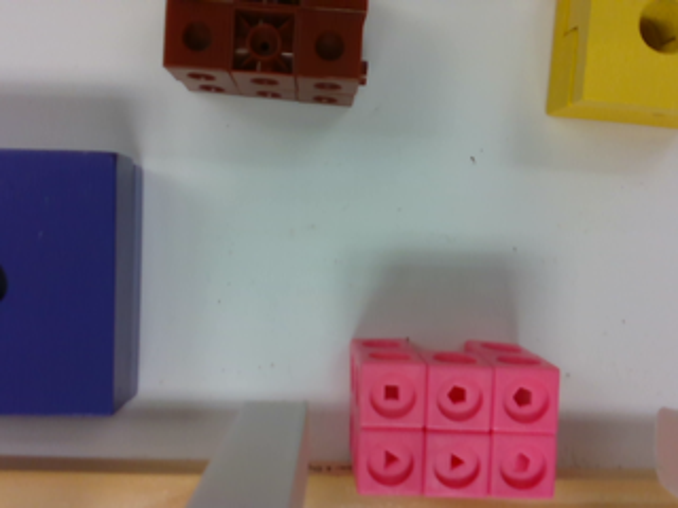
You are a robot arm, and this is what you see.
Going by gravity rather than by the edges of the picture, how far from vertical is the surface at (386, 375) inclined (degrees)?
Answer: 81
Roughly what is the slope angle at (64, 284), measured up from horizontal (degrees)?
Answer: 0
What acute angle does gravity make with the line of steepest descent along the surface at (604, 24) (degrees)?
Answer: 88
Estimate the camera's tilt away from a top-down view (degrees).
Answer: 4
